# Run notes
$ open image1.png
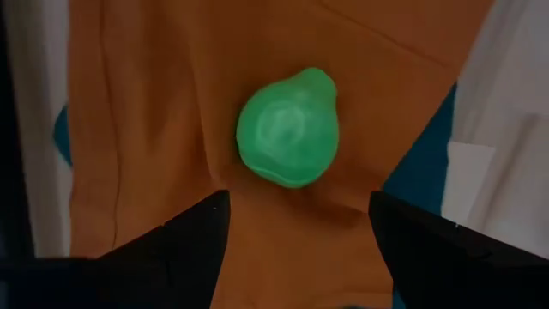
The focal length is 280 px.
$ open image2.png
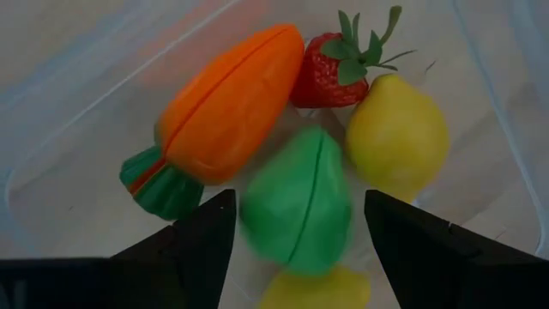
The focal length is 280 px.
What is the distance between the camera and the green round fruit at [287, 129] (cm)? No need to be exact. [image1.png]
12 cm

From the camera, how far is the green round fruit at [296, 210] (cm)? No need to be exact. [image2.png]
10 cm

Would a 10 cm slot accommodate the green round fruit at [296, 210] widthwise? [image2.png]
Yes

